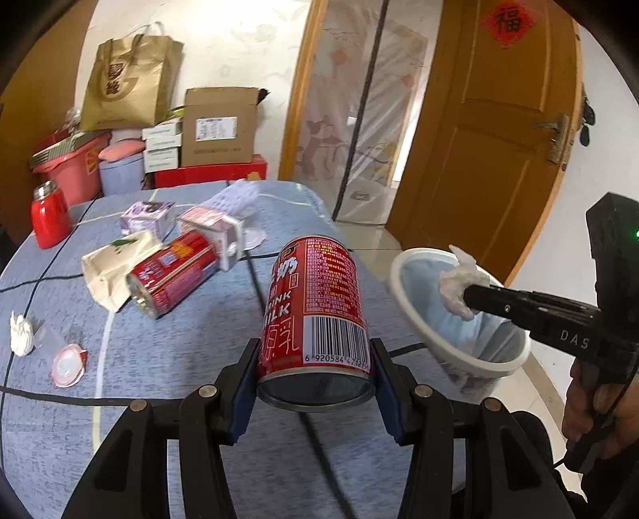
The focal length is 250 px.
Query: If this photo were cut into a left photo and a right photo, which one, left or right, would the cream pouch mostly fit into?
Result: left
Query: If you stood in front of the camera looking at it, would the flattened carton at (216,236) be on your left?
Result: no
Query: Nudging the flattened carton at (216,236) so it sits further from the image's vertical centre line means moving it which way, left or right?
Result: left
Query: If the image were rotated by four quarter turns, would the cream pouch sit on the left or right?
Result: left
